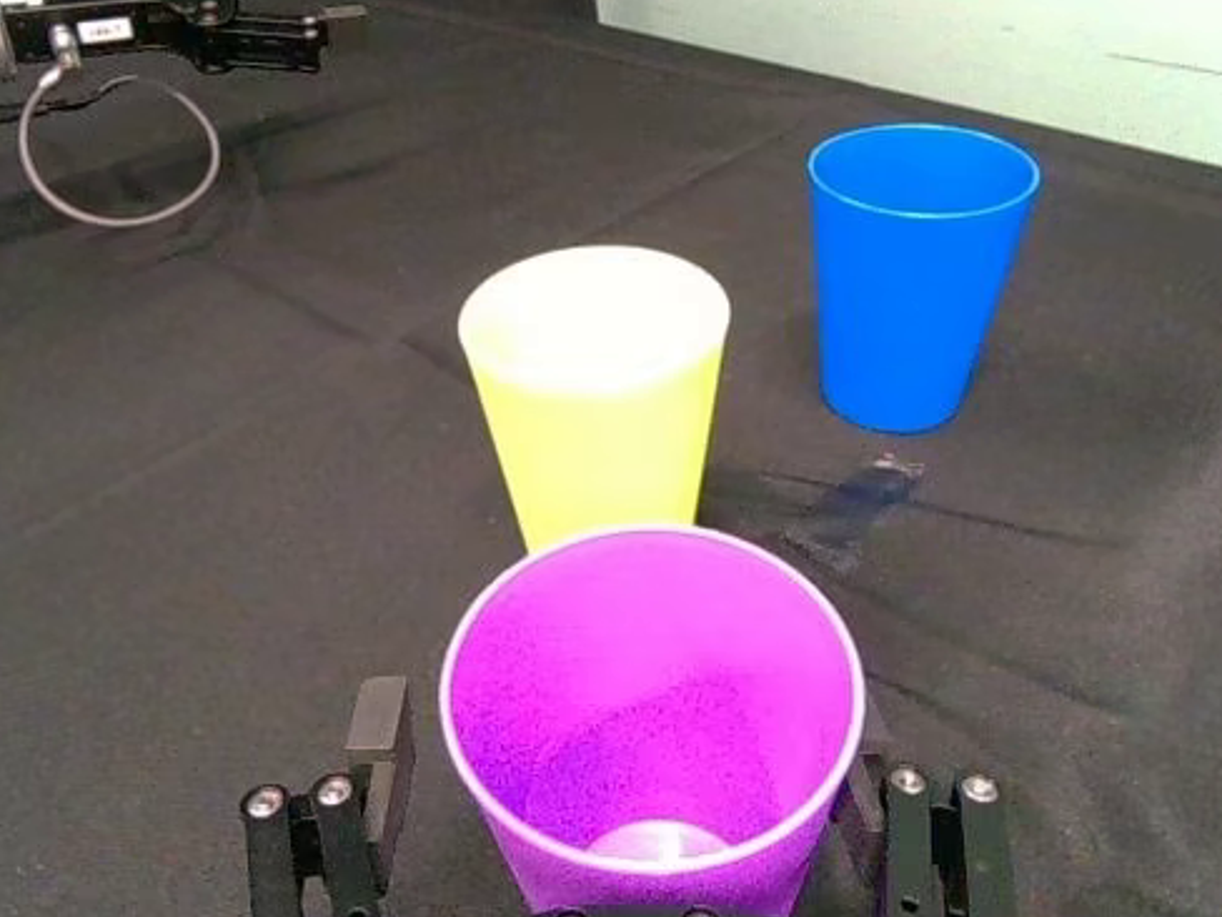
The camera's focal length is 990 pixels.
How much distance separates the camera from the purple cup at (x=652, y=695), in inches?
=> 7.7in from the camera.
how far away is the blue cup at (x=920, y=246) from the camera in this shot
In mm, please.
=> The depth is 268mm.
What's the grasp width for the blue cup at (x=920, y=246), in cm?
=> About 5.3cm.
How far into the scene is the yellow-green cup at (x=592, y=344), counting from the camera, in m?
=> Maybe 0.262m.
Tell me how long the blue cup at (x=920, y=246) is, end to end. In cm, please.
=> Somewhere around 9.4cm.
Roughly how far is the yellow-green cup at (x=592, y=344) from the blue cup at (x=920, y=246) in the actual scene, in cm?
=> Around 9.4cm, point to point.
